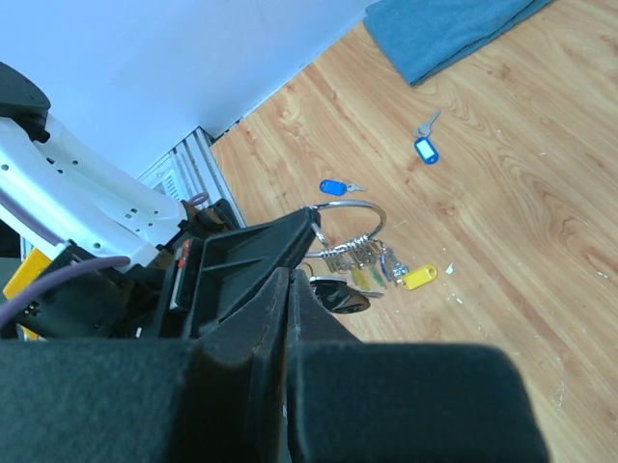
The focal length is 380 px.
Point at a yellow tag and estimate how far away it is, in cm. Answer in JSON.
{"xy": [420, 278], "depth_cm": 49.4}
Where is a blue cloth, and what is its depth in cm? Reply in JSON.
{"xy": [454, 29], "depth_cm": 58.5}
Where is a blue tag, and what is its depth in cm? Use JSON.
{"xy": [425, 148], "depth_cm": 55.4}
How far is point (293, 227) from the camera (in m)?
0.223
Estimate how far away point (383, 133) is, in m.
0.600
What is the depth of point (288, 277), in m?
0.133
